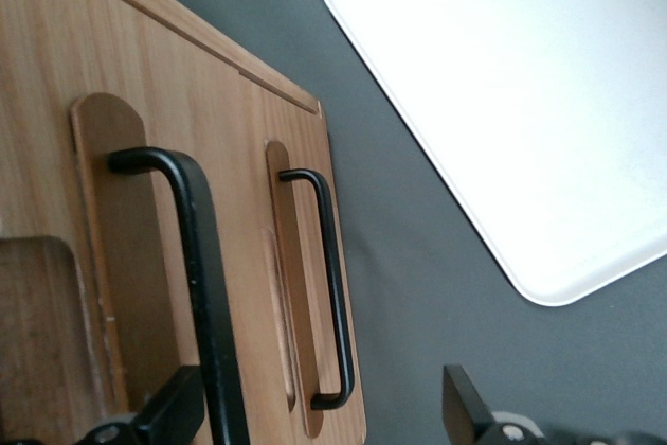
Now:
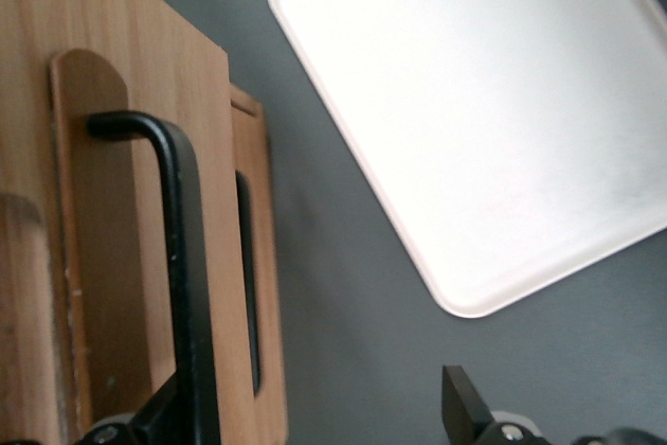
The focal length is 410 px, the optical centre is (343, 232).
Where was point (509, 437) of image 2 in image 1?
on the gripper
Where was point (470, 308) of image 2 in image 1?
[554, 296]
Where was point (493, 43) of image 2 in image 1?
[564, 16]
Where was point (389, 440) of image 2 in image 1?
hidden
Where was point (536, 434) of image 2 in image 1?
on the gripper
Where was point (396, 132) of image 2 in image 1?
[463, 120]
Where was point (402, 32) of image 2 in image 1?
[464, 14]
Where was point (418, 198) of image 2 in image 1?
[491, 186]
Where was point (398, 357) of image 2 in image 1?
[479, 350]
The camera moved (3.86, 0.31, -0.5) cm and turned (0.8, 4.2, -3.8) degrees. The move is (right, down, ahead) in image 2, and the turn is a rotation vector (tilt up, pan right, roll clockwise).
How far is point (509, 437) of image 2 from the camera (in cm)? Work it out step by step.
Same point in image 1: it moves with the camera, so can't triangulate
Estimated depth ≈ 9.3 cm
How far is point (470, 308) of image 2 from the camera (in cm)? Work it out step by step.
Same point in image 1: (554, 296)
Lens distortion: small
Corrected for the turn = (554, 296) rotated by (-0.8, -4.2, 3.8) degrees = (513, 312)
Shift in x = 513 - 470 = 43 px
Pixels from centre = 513 - 343 = 170 px
Depth = (focal length * move right - pixels from centre * move ahead) / shift = (410 * 3.86 - 170 * (-0.5)) / 43 = (1582.6 - (-85)) / 43 = 1667.6 / 43 = 38.8 cm
